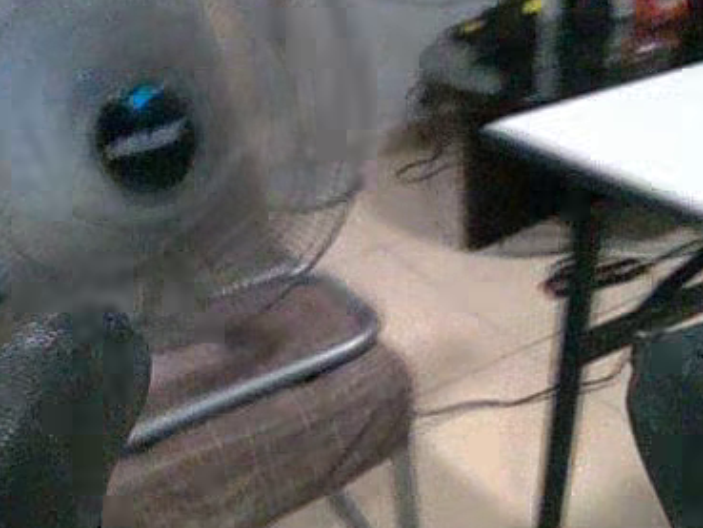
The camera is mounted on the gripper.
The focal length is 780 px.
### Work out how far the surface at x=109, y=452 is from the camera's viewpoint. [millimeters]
around 88 mm

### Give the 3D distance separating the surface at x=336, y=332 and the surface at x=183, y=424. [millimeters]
around 194 mm

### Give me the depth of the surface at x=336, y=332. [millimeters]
around 853 mm

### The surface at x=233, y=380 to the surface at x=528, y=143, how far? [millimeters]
around 386 mm

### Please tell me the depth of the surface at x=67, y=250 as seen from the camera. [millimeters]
around 686 mm

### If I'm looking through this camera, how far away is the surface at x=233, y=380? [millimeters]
around 812 mm

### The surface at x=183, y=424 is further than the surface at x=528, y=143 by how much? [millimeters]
around 114 mm

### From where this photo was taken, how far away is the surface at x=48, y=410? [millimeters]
around 71 mm

